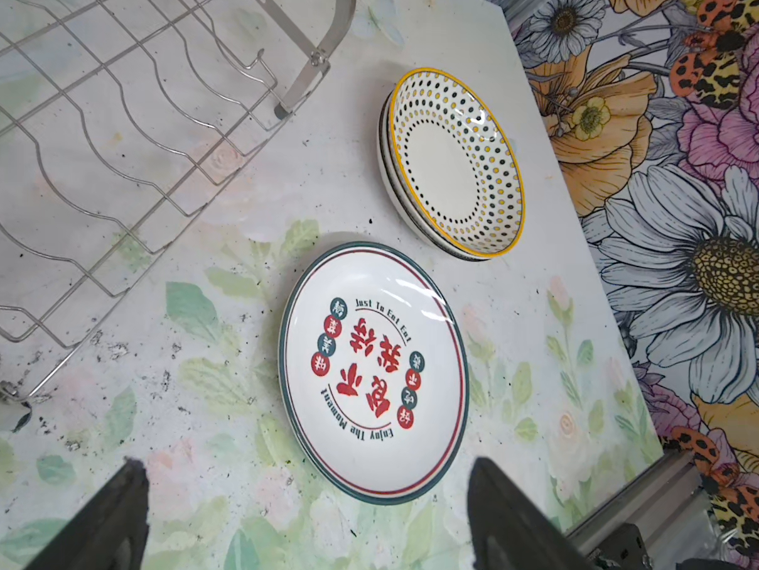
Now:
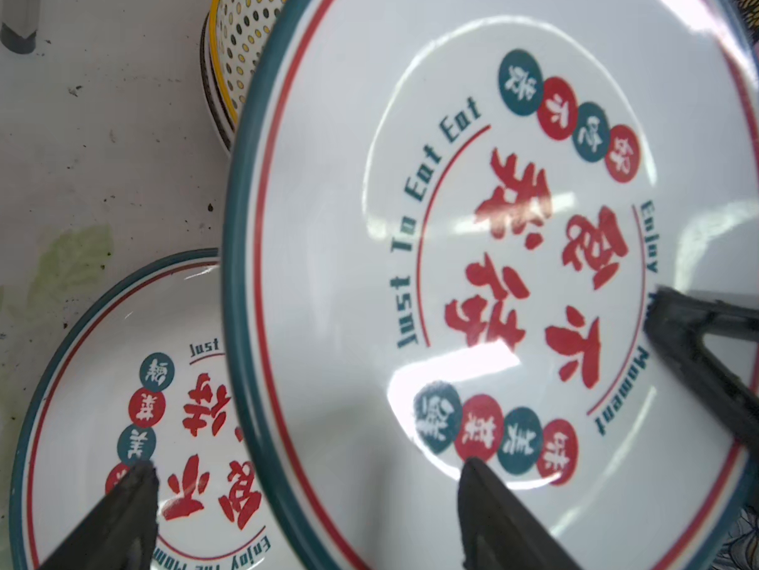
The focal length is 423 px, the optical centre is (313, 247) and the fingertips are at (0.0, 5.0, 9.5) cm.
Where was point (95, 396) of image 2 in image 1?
[309, 312]
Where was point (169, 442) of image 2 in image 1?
[342, 350]
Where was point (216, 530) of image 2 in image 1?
[364, 411]
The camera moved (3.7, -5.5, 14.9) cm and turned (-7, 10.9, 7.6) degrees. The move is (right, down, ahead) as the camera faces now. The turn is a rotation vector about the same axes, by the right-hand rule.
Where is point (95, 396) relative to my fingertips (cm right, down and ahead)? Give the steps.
In image 1: (309, 312)
Lens distortion: small
Corrected for the turn = (309, 312) rotated by (7, -10.9, -7.6) degrees = (233, 266)
Shift in x = 233 − 95 = 138 px
Pixels from centre = 233 − 313 = -80 px
Depth = (focal length × move right − pixels from centre × move ahead) / shift = (423 × 3.7 − (-80) × 14.9) / 138 = (1565.1 − (-1192)) / 138 = 2757.1 / 138 = 20.0 cm
Right of the camera ≈ -10.3 cm
Down from the camera ≈ 6.6 cm
From the fingertips = (right, down, depth) − fingertips = (-10.3, 6.6, 20.0) − (0.0, 5.0, 9.5) = (-10.3, 1.6, 10.5) cm
Between the fingers? no
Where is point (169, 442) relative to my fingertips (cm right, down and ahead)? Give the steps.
In image 1: (342, 350)
Lens distortion: small
Corrected for the turn = (342, 350) rotated by (7, -10.9, -7.6) degrees = (271, 297)
Shift in y = 297 − 442 = -145 px
Pixels from centre = 297 − 247 = 50 px
Depth = (focal length × move down − pixels from centre × move ahead) / shift = (423 × (-5.5) − 50 × 14.9) / (-145) = (-2326.5 − 745) / (-145) = -3071.5 / (-145) = 21.2 cm
Right of the camera ≈ -7.2 cm
Down from the camera ≈ 9.1 cm
From the fingertips = (right, down, depth) − fingertips = (-7.2, 9.1, 21.2) − (0.0, 5.0, 9.5) = (-7.2, 4.1, 11.7) cm
Between the fingers? no
